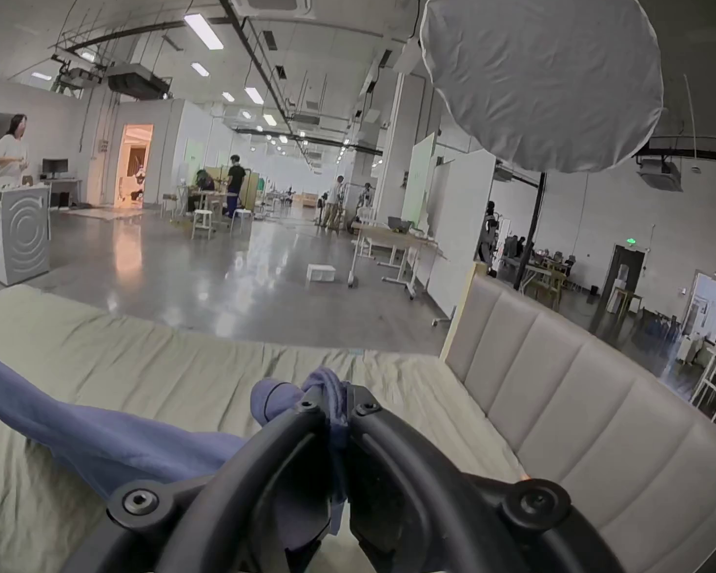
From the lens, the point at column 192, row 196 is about 5.215 meters away.
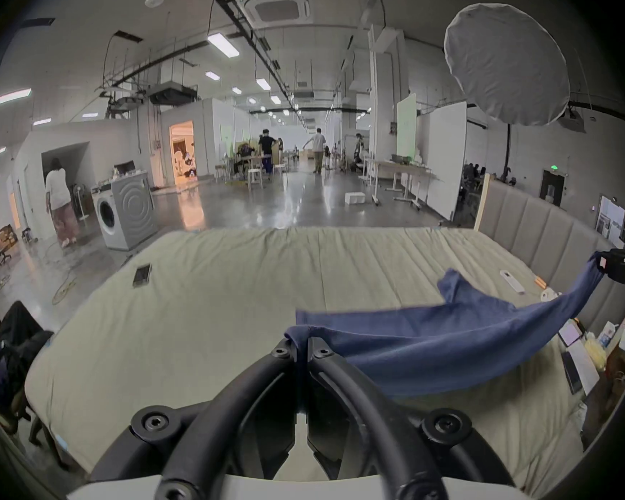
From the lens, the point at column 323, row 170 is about 6.620 meters away.
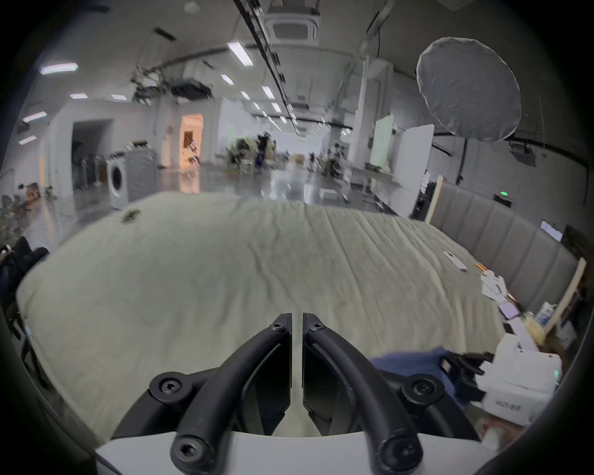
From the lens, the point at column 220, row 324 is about 0.262 meters away.
